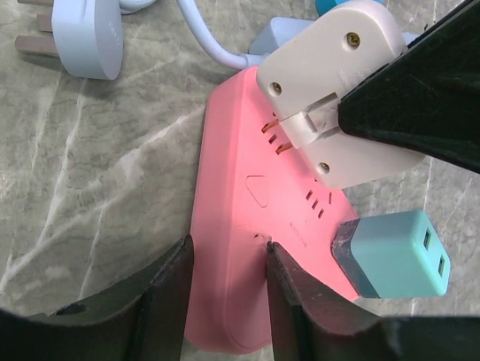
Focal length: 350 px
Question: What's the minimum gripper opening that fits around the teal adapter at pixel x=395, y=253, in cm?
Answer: I'd estimate 5.3 centimeters.

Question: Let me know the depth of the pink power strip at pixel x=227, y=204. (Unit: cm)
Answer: I'd estimate 14.6 centimeters.

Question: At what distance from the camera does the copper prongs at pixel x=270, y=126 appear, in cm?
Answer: Maybe 16.6 centimeters.

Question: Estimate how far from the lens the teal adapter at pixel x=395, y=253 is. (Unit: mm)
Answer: About 160 millimeters.

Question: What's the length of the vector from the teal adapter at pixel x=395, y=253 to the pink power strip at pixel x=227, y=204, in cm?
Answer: Estimated: 8.2 centimeters.

